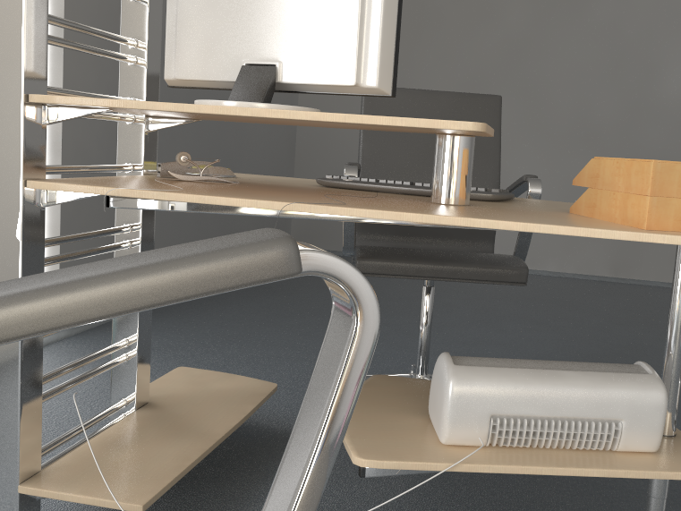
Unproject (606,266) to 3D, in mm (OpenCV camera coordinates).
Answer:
(1921, 78, 5655)

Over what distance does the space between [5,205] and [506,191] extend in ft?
3.60

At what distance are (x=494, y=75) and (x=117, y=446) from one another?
4.55m

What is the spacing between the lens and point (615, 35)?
5.46 metres

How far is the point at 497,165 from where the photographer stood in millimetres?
2662

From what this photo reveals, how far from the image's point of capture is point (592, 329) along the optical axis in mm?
3970

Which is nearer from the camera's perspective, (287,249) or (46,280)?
(46,280)

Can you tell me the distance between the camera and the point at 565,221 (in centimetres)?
136

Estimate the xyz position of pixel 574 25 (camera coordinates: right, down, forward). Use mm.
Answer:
(1645, -1621, 5513)

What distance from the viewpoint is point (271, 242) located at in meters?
0.41

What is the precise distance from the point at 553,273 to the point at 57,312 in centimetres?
562

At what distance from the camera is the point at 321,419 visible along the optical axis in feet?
1.44

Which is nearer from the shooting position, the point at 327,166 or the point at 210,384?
the point at 210,384

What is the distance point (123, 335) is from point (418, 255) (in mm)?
819

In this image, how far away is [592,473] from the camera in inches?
56.6

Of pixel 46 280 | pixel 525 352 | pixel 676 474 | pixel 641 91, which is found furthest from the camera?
pixel 641 91

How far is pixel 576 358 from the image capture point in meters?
3.37

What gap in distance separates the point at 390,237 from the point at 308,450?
2.26 m

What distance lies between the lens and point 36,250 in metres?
1.56

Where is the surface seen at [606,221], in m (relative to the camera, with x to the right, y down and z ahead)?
(0.48, -0.06, 1.42)

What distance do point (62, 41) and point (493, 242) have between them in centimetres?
157

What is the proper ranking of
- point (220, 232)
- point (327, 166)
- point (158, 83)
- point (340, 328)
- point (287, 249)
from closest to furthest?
point (287, 249), point (340, 328), point (158, 83), point (220, 232), point (327, 166)
